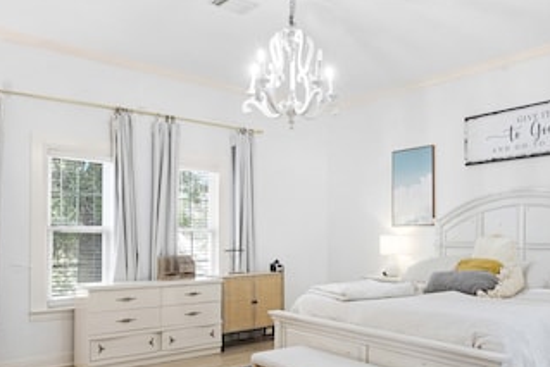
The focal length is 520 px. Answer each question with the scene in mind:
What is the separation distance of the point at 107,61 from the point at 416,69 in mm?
2947

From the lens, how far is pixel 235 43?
4758 millimetres

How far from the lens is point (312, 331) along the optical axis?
3643 millimetres

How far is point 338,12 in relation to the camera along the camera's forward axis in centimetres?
400

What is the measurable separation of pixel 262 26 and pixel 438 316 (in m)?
2.67

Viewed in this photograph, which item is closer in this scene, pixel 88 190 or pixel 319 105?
pixel 319 105

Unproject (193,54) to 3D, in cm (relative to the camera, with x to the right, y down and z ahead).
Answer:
(-70, -115, 508)

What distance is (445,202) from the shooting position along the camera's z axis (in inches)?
205

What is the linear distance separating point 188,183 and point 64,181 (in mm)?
1191

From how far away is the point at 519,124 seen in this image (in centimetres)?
459

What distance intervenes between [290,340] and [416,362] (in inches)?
49.2

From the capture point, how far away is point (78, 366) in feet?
15.6

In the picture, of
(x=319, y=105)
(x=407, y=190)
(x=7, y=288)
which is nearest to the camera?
(x=319, y=105)

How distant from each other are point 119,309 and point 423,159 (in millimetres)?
3316

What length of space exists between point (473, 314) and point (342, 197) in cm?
373

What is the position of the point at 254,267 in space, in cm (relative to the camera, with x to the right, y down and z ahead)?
(-21, 97, 595)

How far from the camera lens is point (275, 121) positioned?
6426 millimetres

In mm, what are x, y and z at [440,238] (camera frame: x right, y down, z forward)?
(1680, 559, 5080)

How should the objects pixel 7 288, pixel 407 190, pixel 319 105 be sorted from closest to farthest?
pixel 319 105
pixel 7 288
pixel 407 190

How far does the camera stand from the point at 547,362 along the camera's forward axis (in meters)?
2.67

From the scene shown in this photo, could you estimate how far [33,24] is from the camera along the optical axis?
4.60 m

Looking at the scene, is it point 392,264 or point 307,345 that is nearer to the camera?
point 307,345

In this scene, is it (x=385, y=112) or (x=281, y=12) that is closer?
(x=281, y=12)
